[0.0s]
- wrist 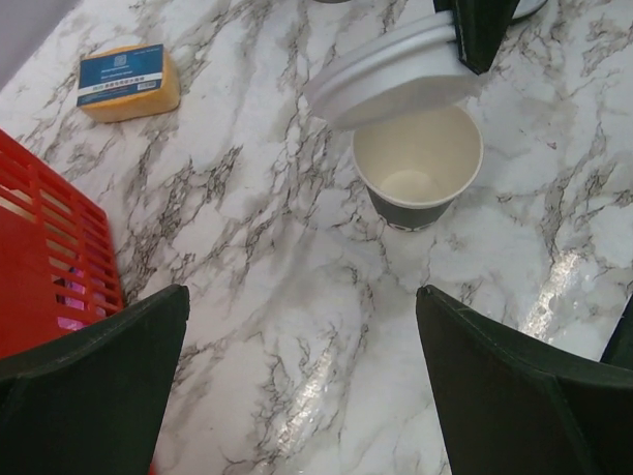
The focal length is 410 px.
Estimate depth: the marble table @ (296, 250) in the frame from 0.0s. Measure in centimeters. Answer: 38.5
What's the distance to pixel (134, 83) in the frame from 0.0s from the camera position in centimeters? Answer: 43.3
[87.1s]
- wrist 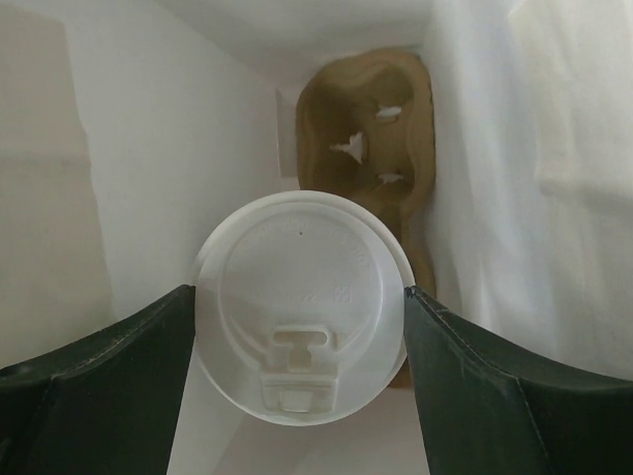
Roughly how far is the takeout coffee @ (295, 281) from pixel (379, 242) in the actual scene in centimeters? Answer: 3.2
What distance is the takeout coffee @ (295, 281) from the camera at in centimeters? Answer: 14.3
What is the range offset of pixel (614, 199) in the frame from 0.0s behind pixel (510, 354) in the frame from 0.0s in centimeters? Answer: 26.6
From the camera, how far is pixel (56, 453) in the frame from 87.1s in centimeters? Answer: 6.7
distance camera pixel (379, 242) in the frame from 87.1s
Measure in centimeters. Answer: 13.8
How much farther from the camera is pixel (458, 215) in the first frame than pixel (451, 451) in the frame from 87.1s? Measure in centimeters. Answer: 27.4
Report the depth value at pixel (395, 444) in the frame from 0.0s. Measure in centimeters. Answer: 32.4
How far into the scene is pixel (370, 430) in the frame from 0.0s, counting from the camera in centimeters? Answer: 33.0
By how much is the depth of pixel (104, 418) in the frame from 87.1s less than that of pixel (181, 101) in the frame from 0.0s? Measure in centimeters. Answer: 37.7
